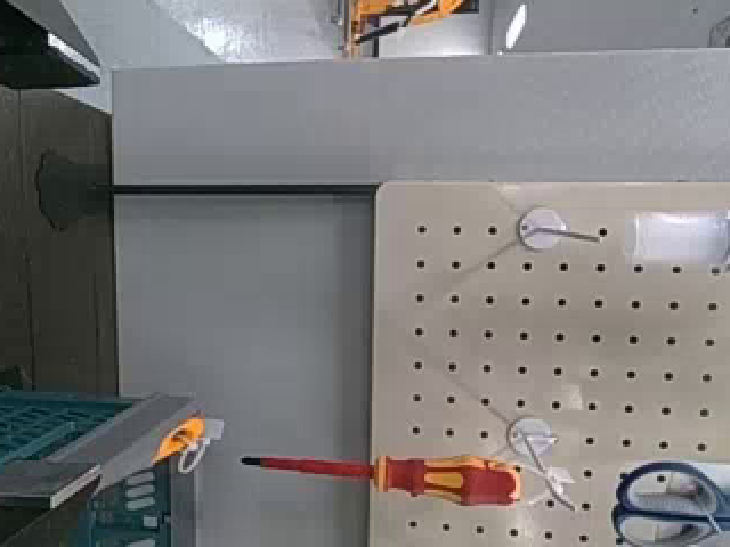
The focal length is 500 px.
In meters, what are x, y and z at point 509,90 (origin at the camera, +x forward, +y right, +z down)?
(0.434, 0.125, -0.159)

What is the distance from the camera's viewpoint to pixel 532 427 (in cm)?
42.1

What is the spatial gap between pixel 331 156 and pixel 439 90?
0.111 meters

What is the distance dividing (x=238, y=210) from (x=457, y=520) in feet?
1.131

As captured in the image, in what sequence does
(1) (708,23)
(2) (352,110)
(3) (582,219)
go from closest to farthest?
(3) (582,219)
(2) (352,110)
(1) (708,23)

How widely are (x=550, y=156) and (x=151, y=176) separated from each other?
1.209ft

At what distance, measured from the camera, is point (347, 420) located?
1.538 ft

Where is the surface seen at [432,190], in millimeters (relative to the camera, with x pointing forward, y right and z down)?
(416, 55, -69)

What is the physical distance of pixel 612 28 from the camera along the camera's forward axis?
3093 mm

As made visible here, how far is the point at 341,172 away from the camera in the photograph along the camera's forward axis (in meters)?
0.453

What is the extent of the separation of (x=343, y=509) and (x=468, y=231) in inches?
11.46

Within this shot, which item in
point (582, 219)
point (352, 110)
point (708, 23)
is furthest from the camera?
point (708, 23)

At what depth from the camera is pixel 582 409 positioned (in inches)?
16.46

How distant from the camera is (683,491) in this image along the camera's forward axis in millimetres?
333

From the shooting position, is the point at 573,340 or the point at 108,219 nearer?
the point at 573,340

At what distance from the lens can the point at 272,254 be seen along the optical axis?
18.30 inches

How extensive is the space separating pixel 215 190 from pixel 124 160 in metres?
0.112

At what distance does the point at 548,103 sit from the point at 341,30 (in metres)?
4.291

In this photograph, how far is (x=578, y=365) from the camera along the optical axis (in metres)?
0.416

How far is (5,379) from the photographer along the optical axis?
38.0cm

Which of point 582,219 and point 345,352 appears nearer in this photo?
point 582,219

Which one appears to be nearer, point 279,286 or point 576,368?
point 576,368

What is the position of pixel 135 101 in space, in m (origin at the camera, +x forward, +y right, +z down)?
(0.466, -0.220, -0.165)
